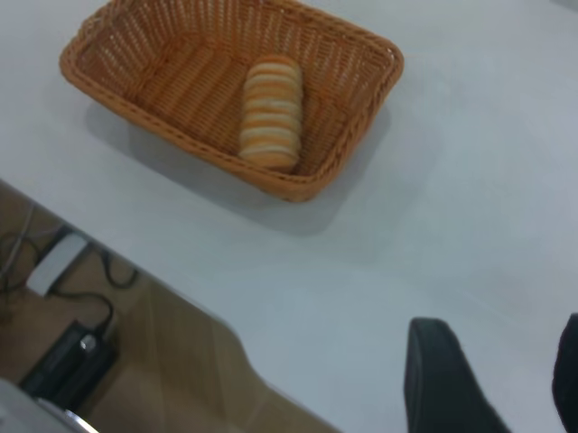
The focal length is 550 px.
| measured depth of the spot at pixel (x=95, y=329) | 133.7 centimetres. |
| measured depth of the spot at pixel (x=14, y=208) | 151.4 centimetres. |
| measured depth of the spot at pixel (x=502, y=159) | 59.3 centimetres. |
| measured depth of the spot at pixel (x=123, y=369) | 131.9 centimetres. |
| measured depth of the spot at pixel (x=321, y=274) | 52.8 centimetres. |
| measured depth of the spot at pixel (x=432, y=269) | 53.3 centimetres. |
